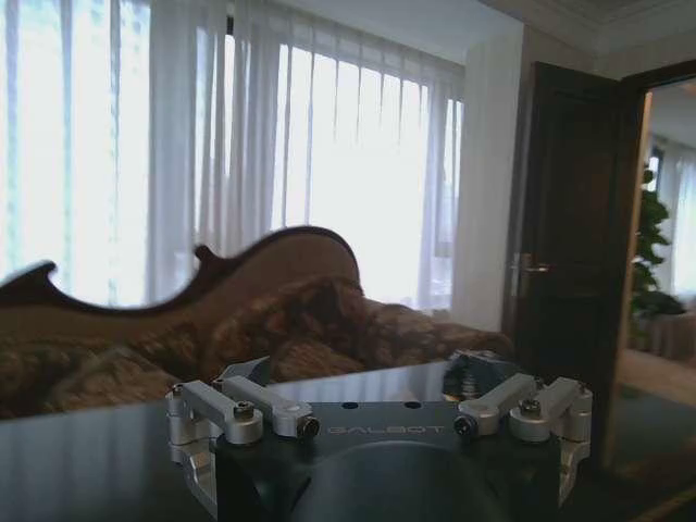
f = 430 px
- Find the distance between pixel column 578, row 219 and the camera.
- roughly 2.37 meters
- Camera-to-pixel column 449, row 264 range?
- roughly 3.38 meters
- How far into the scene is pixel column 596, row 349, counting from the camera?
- roughly 2.51 meters
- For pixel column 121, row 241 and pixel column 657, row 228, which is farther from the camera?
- pixel column 657, row 228
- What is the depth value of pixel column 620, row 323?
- roughly 2.53 meters
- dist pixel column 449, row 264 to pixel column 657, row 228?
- roughly 1.54 meters
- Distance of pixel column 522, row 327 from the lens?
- roughly 2.32 meters
